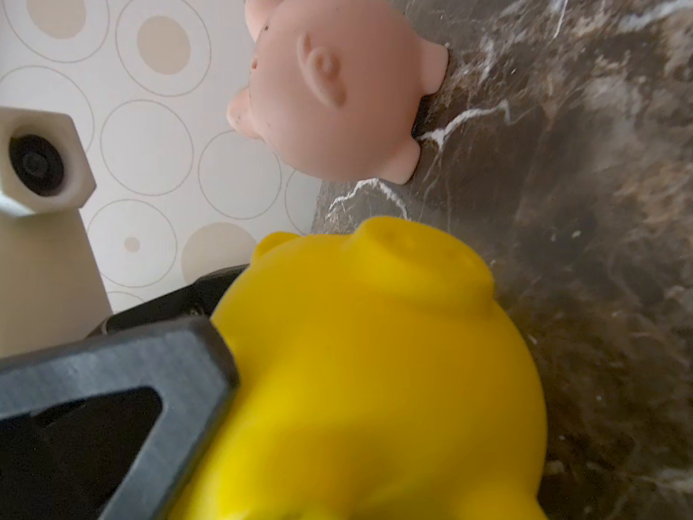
Prompt: Please tell me whether the spot at pixel <240, 148> or the spot at pixel <548, 94> is farther from the camera.
[A] the spot at pixel <548, 94>
[B] the spot at pixel <240, 148>
Response: B

Prompt: How far off is the spot at pixel <168, 194> from whoever took this picture?
[A] 112 cm
[B] 57 cm
Response: B

Prompt: Who is nearer to the camera, the spot at pixel <628, 99> or the spot at pixel <345, 97>?
[A] the spot at pixel <345, 97>
[B] the spot at pixel <628, 99>
Response: B

Prompt: i need the depth for the spot at pixel <292, 148>
[A] 25 cm
[B] 94 cm
[C] 49 cm
Response: A

Prompt: the depth at the spot at pixel <397, 72>?
[A] 17 cm
[B] 24 cm
Response: B

Prompt: Tell me the distance between the spot at pixel <240, 148> and the spot at pixel <168, 194>.
[A] 2 cm
[B] 5 cm
[C] 10 cm
[D] 23 cm
Response: C

